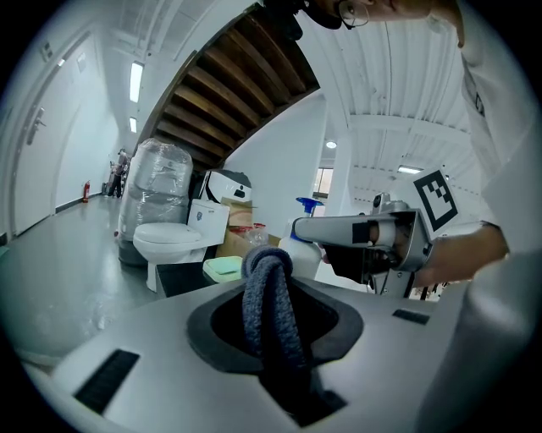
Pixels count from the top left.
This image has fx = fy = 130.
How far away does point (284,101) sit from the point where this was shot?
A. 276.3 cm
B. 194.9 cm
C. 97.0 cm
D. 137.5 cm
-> D. 137.5 cm
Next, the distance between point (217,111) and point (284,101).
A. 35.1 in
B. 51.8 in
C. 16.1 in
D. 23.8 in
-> A. 35.1 in
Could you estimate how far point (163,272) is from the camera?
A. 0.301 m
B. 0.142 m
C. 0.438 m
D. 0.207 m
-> D. 0.207 m
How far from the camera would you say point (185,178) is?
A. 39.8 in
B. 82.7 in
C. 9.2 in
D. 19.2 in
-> A. 39.8 in
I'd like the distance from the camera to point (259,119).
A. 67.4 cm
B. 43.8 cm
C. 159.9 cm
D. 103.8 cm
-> C. 159.9 cm
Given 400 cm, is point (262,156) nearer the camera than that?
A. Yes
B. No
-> A. Yes
